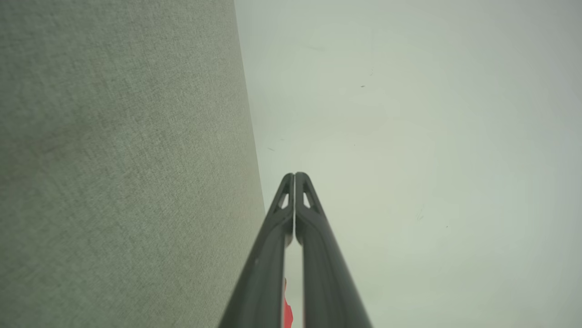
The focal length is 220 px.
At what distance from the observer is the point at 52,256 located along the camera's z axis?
11.1 cm

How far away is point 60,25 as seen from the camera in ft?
0.354

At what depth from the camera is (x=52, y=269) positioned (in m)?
0.109
